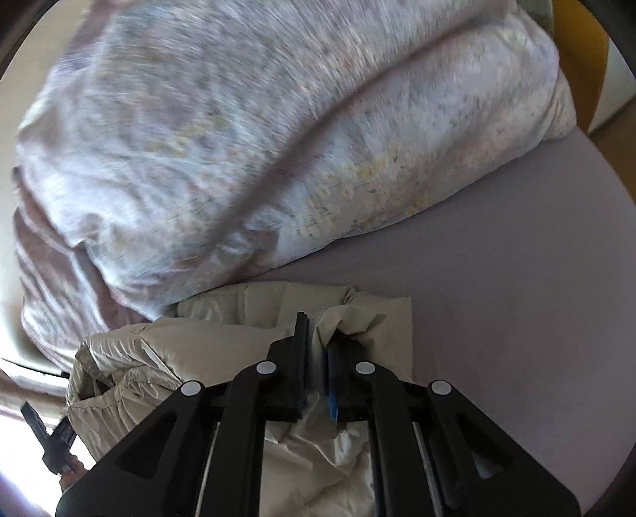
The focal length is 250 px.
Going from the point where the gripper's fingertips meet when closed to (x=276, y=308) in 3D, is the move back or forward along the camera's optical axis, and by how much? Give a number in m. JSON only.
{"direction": "forward", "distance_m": 0.080}

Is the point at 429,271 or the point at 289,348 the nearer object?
the point at 289,348

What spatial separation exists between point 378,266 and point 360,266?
0.01 m

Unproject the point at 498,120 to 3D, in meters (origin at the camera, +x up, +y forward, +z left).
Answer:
(0.105, 0.124, -0.137)

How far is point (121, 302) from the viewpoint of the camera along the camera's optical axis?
0.770 feet

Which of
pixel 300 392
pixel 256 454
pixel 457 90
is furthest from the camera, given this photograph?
pixel 457 90

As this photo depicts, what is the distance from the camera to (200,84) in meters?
0.10

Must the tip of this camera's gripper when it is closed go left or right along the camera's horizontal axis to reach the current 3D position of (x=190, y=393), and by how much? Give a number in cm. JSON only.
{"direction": "left", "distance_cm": 4.1}

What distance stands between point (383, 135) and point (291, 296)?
144mm

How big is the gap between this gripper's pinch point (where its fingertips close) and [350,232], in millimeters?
96

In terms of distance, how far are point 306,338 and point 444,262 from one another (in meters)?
0.12

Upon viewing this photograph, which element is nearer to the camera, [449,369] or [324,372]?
[324,372]

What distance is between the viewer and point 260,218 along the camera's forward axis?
191mm

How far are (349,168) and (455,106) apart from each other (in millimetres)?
89

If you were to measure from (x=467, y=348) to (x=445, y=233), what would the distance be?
0.09 meters

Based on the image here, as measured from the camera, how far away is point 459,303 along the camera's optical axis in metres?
0.15

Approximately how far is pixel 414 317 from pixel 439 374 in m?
0.05

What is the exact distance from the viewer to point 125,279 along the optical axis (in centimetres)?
21.2

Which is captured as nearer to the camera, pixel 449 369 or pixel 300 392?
pixel 300 392

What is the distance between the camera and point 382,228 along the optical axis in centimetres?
19.9

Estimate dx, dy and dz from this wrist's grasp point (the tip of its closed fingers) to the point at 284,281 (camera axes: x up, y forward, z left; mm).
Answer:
(16, 103, 32)

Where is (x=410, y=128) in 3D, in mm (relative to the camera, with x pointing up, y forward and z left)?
(85, 136, -61)

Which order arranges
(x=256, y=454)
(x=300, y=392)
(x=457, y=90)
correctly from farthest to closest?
(x=457, y=90), (x=300, y=392), (x=256, y=454)

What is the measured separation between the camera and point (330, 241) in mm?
207

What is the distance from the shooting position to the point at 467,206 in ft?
0.56

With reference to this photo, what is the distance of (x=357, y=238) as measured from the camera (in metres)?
0.21

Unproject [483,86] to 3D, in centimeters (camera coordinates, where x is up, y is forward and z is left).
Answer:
(12.0, 10.8, -11.6)
